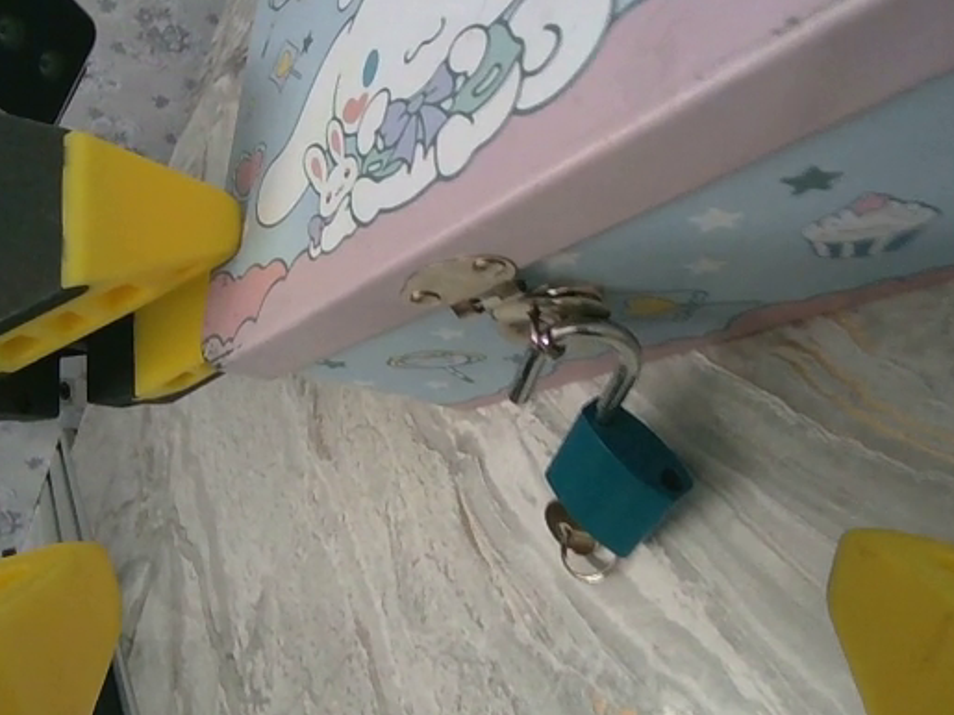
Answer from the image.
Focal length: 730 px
1. What's the z-distance of the small silvery clasp near (x=467, y=288) from the camera?
a) 11.3 centimeters b) 35.1 centimeters c) 19.9 centimeters
a) 11.3 centimeters
2. Which horizontal and vertical shift centers the end effector on the small silvery clasp near (x=467, y=288)?
a) left 0.1 centimeters, then up 2.4 centimeters b) left 0.1 centimeters, then down 2.4 centimeters
a) left 0.1 centimeters, then up 2.4 centimeters
